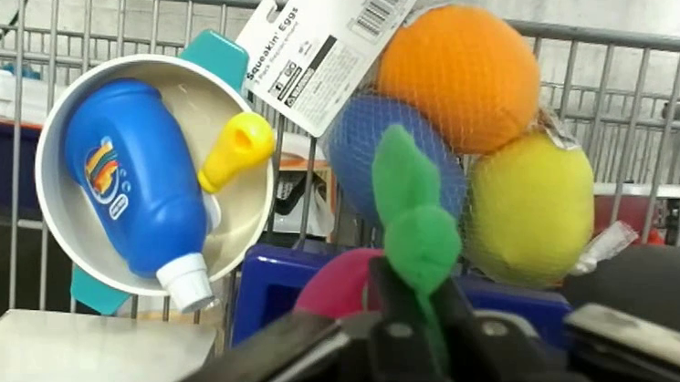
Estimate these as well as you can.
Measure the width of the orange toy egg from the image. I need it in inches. 3.2 inches.
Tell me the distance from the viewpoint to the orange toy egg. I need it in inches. 13.0 inches.
